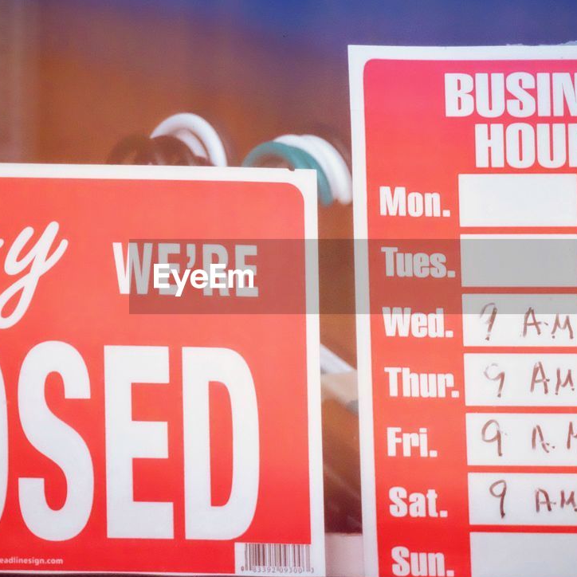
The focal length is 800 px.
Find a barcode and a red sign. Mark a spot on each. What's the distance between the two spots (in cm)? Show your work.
Barcode: at (273, 558), depth ≈ 39.4 cm
Red sign: at (567, 315), depth ≈ 38.4 cm
Difference across the image ≈ 18.6 cm
Depth difference = 39.4 − 38.4 = 1.0 cm
Total distance = √(difference across the image² + depth difference²) = √(18.6² + 1.0²) = 18.6 cm
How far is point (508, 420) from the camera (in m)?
0.388
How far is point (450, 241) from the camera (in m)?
0.386
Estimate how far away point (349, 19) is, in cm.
39.1
